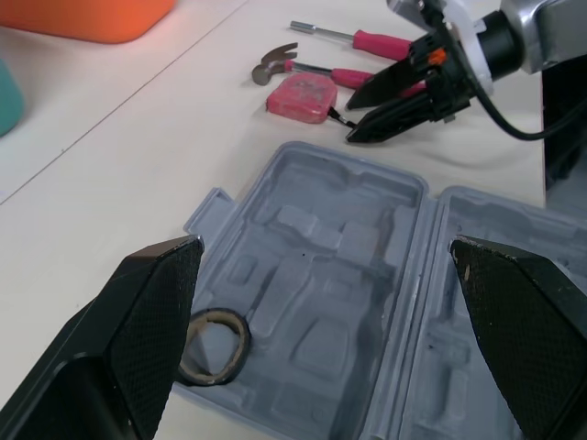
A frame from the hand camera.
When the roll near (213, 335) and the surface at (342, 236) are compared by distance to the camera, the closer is the roll near (213, 335).
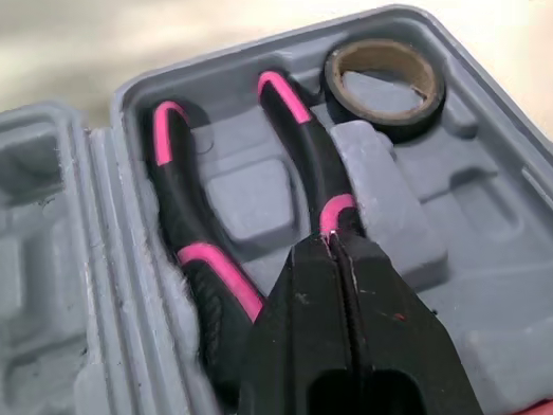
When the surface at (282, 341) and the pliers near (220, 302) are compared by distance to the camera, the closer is the surface at (282, 341).
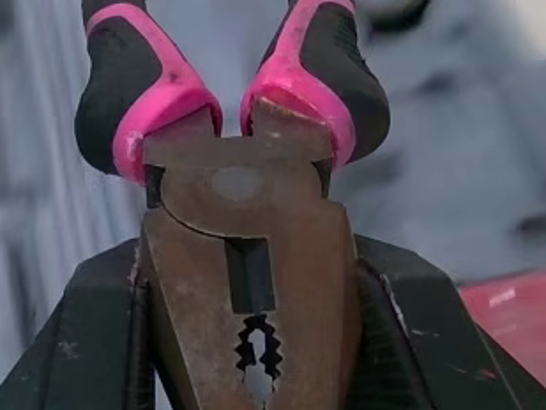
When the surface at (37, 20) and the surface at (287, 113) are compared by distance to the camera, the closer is the surface at (287, 113).
